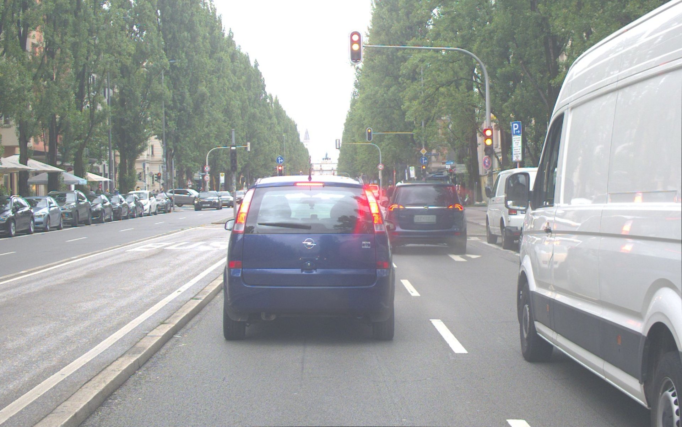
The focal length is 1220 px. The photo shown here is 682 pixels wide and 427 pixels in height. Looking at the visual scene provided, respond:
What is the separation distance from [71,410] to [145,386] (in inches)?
63.1

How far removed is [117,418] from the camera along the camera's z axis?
7.82m

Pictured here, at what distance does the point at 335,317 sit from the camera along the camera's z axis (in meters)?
12.0

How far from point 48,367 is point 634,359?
474 centimetres

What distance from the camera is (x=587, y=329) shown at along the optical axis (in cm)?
808

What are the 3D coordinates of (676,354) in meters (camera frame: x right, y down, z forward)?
(1.78, 0.76, 6.41)

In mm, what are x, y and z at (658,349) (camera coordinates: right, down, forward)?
(1670, 727, 6353)

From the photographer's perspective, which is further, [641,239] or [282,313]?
[282,313]

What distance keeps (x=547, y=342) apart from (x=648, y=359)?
3686 mm

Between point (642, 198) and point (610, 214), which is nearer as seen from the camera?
point (642, 198)

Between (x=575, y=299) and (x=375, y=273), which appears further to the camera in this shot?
(x=375, y=273)

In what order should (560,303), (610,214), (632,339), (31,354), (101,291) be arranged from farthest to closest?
(101,291)
(31,354)
(560,303)
(610,214)
(632,339)

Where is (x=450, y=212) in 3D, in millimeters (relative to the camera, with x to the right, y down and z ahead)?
(2452, 77, 26615)

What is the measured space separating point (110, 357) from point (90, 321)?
2613 millimetres

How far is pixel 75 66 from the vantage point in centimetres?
6856

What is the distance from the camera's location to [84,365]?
9.49 m

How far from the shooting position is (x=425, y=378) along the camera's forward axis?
9.71 meters

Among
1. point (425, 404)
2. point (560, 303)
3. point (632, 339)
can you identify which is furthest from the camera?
point (560, 303)

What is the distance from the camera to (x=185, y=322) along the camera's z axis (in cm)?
1257

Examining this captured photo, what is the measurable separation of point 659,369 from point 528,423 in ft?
5.31

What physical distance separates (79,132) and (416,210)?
1997 inches

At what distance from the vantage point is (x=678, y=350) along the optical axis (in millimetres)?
6416

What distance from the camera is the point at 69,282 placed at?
57.8 feet
